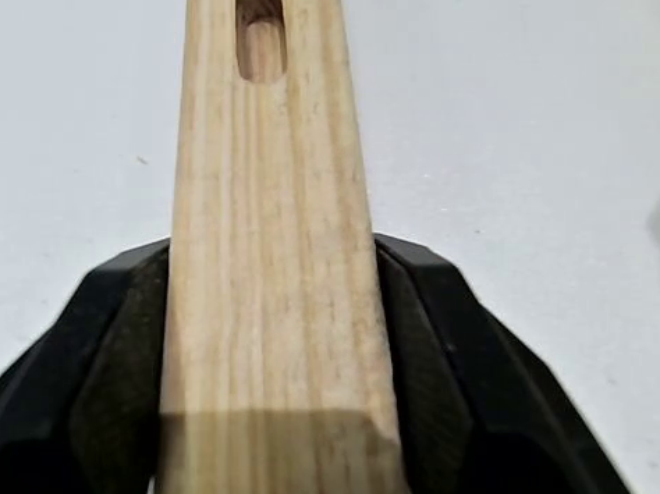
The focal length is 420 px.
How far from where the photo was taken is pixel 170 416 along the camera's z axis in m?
0.068

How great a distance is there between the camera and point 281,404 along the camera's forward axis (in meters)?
0.067

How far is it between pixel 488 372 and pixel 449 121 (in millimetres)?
77

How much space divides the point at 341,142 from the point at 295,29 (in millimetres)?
31

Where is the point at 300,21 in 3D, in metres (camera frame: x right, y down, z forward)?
(-0.007, -0.052, 0.095)

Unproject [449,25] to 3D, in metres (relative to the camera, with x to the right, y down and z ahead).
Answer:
(0.035, -0.065, 0.125)

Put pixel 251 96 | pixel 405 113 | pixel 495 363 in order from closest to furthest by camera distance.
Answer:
1. pixel 495 363
2. pixel 251 96
3. pixel 405 113

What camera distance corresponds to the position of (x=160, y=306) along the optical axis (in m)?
0.074

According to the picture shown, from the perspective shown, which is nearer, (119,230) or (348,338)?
(348,338)

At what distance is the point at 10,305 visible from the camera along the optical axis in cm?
9.3

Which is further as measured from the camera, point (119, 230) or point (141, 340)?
point (119, 230)

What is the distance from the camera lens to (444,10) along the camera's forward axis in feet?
0.414

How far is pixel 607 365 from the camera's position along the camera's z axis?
0.094 meters

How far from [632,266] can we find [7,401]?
12.2 centimetres

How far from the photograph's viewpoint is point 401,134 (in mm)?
112

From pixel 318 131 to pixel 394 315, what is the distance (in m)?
0.040

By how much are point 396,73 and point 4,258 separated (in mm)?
112

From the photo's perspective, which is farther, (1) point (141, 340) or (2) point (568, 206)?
(2) point (568, 206)

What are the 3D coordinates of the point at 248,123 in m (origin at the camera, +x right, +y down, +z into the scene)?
(-0.017, -0.026, 0.087)

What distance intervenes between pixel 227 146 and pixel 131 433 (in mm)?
54

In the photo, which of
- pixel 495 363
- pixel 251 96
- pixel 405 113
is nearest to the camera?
pixel 495 363

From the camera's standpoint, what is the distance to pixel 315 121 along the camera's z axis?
87mm

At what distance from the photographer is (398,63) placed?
0.119 metres
